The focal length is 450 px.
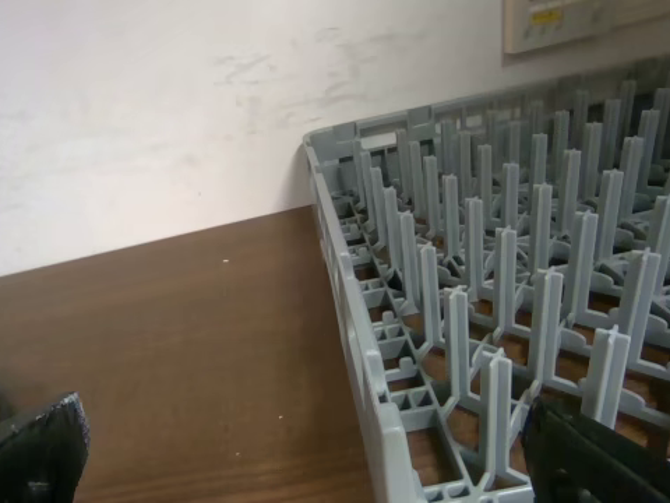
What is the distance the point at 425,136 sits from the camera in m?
0.569

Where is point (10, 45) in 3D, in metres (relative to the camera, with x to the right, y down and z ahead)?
(-0.361, -0.230, 0.471)

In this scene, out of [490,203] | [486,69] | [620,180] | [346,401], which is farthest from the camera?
[486,69]

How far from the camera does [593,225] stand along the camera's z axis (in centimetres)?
31.0

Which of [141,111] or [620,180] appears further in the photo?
[141,111]

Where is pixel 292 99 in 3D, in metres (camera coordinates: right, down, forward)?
(-0.053, -0.185, 0.551)

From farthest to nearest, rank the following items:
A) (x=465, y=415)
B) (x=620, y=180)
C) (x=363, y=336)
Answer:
(x=620, y=180), (x=465, y=415), (x=363, y=336)

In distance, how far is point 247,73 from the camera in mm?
528

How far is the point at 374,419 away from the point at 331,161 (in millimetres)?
419

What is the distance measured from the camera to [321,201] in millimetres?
364

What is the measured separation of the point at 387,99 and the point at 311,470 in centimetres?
44.1

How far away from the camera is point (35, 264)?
59.7 cm

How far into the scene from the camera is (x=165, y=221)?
1.963ft

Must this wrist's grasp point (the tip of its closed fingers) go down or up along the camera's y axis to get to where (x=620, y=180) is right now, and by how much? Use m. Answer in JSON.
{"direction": "up", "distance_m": 0.090}

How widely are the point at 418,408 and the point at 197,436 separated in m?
0.157

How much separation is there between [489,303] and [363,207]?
20.3 centimetres

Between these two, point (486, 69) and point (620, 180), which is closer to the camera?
point (620, 180)

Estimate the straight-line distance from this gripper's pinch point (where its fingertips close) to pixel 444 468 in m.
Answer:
0.203

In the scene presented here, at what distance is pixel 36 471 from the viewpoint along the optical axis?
74mm

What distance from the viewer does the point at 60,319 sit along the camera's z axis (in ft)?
1.577

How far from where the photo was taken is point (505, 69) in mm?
574

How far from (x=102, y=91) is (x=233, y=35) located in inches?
6.61

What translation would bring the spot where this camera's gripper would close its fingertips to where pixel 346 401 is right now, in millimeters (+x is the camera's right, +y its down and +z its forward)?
(16, 73, 231)

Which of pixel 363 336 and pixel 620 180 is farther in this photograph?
pixel 620 180

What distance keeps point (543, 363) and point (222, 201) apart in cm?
43.7

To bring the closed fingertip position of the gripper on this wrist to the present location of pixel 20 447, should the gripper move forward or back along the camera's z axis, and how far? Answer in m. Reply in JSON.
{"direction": "back", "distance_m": 0.025}

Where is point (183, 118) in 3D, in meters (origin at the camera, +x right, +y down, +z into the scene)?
(-0.185, -0.163, 0.538)
